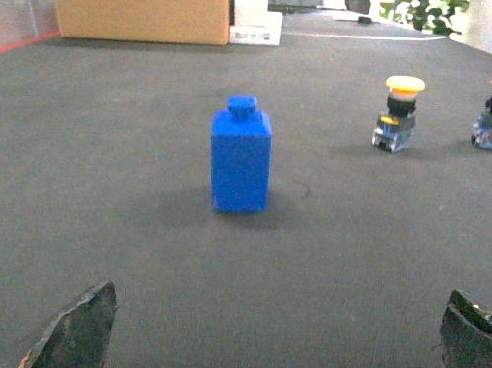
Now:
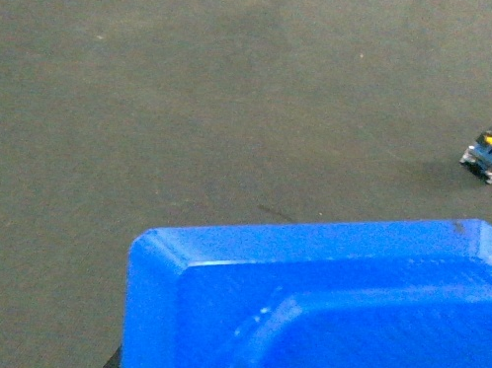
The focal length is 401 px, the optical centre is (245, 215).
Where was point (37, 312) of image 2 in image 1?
[76, 206]
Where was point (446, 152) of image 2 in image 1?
[362, 141]
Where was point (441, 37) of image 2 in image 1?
[360, 98]
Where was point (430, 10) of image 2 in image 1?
[352, 87]
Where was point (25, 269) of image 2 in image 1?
[67, 190]
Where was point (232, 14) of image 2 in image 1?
[210, 90]
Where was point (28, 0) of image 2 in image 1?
[63, 86]
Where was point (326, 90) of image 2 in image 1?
[278, 119]
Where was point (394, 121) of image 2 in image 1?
[326, 130]
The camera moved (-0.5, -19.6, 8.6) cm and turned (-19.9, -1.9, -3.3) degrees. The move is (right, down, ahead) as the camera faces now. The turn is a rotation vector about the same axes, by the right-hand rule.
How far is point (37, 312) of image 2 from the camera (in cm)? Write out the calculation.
Match in image 1: (76, 206)
Lens distortion: small
Corrected for the turn = (76, 206) rotated by (19.9, 1.9, 3.3) degrees = (84, 50)
Parallax in y = 50 - 312 = -262 px
Pixels from centre = 50 - 215 = -165 px
Depth = (focal length * move down - pixels from centre * move ahead) / parallax = (401 * (-19.6) - (-165) * 8.6) / (-262) = (-7859.6 - (-1419)) / (-262) = -6440.6 / (-262) = 24.6 cm
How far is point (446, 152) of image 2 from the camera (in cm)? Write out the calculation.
Match in image 1: (362, 141)
Lens distortion: small
Corrected for the turn = (362, 141) rotated by (19.9, 1.9, 3.3) degrees = (403, -13)
Parallax in y = -13 - 152 = -165 px
Pixels from centre = -13 - 215 = -228 px
Depth = (focal length * move down - pixels from centre * move ahead) / parallax = (401 * (-19.6) - (-228) * 8.6) / (-165) = (-7859.6 - (-1960.8)) / (-165) = -5898.8 / (-165) = 35.8 cm
